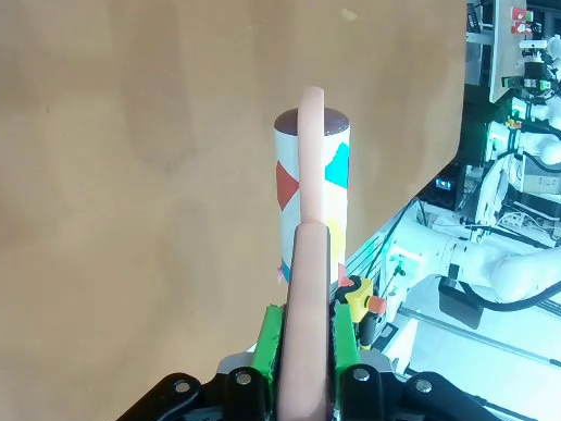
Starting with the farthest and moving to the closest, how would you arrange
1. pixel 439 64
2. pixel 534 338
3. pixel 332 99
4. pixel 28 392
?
pixel 534 338 > pixel 439 64 > pixel 332 99 > pixel 28 392

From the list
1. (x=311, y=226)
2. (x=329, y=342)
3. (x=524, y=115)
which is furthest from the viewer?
(x=524, y=115)

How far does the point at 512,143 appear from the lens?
5.740ft

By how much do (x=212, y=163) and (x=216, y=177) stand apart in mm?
15

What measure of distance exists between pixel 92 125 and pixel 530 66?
1.029 m

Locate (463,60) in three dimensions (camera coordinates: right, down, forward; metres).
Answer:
(0.468, -0.393, 0.894)

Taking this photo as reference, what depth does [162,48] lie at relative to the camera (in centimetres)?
28.6

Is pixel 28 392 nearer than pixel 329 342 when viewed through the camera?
No

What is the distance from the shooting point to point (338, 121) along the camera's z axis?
0.194m

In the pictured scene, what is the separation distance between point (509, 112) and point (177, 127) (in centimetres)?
247.5

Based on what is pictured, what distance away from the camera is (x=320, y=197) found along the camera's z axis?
0.179m

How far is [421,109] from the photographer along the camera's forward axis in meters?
0.731

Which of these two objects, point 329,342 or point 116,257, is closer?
point 329,342

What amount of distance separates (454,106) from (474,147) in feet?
3.524

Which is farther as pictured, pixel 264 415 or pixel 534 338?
pixel 534 338

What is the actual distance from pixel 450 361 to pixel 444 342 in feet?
0.687

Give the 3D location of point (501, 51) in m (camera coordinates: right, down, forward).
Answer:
(1.054, -0.780, 1.586)

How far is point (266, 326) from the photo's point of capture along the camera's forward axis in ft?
0.456

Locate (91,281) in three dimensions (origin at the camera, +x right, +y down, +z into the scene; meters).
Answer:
(-0.152, 0.055, 0.288)

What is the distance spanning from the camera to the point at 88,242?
0.916 feet

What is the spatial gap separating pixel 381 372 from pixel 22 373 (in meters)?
0.284

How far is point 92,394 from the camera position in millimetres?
304

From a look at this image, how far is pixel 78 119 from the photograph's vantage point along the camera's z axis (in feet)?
0.819
